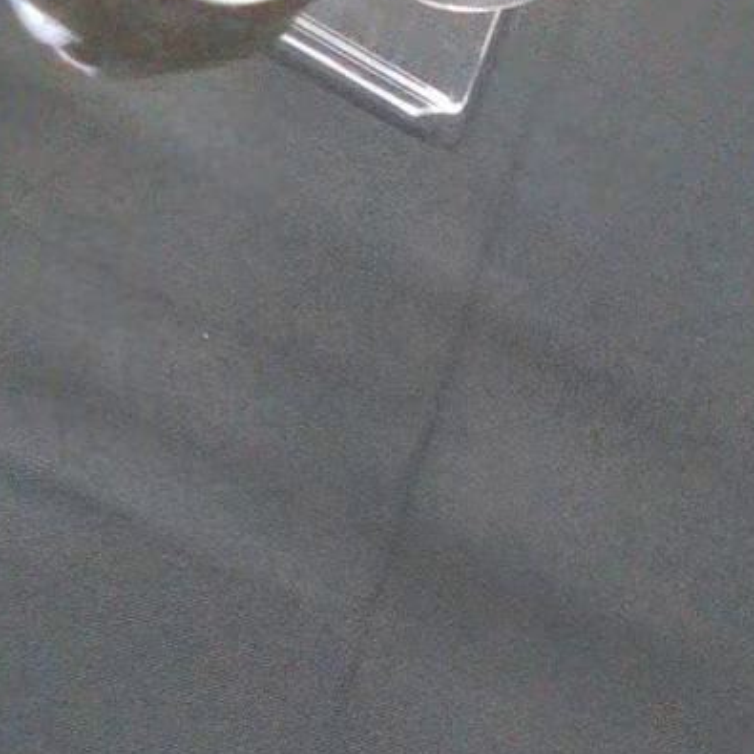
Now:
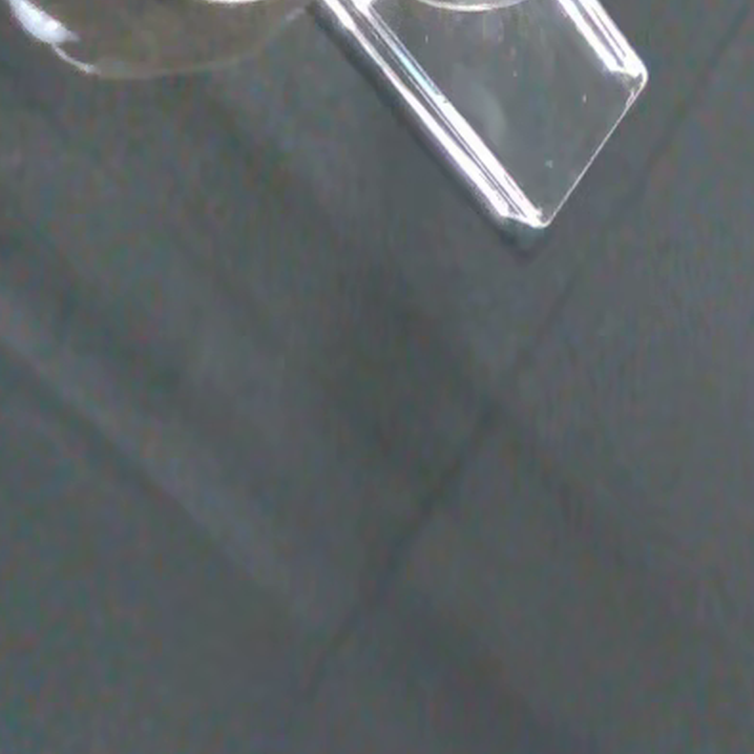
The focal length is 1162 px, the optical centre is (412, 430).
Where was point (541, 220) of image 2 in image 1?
[455, 104]
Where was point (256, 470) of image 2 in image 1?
[211, 454]
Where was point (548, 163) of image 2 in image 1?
[447, 44]
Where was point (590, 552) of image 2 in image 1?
[639, 431]
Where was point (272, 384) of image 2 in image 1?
[200, 360]
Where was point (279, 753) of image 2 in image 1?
[337, 748]
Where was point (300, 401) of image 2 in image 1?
[240, 368]
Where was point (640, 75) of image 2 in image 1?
out of view
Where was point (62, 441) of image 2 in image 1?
out of view
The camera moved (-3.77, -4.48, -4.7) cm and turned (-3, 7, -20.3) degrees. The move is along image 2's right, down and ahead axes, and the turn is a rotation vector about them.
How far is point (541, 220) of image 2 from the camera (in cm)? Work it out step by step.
Same point in image 1: (455, 104)
Lens distortion: small
Corrected for the turn = (455, 104) rotated by (3, -7, 20.3) degrees = (438, 50)
Disparity in y = 50 - 220 = -170 px
Pixels from centre = 50 - 430 = -380 px
Depth = (focal length * move down - pixels from centre * move ahead) / disparity = (1162 * (-4.48) - (-380) * (-4.7)) / (-170) = (-5205.76 - 1786) / (-170) = -6991.76 / (-170) = 41.1 cm
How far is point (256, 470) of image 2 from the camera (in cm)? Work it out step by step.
Same point in image 1: (211, 454)
Lens distortion: small
Corrected for the turn = (211, 454) rotated by (3, -7, 20.3) degrees = (79, 295)
Disparity in x = 79 - 256 = -177 px
Pixels from centre = 79 - 412 = -333 px
Depth = (focal length * move right - pixels from centre * move ahead) / disparity = (1162 * (-3.77) - (-333) * (-4.7)) / (-177) = (-4380.74 - 1565.1) / (-177) = -5945.84 / (-177) = 33.6 cm
